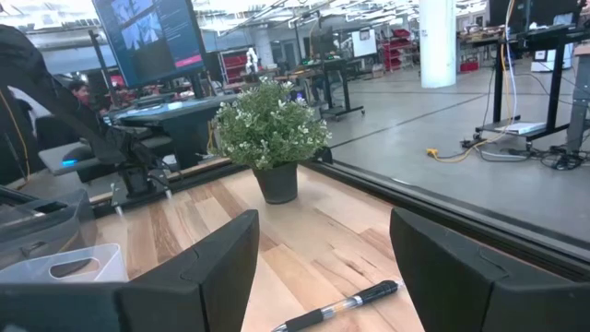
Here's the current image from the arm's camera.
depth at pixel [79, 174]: 3.0 feet
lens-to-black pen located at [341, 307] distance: 1.0 feet
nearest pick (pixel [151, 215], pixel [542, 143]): pixel [151, 215]
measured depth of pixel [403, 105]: 16.6 feet
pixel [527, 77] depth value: 15.1 feet
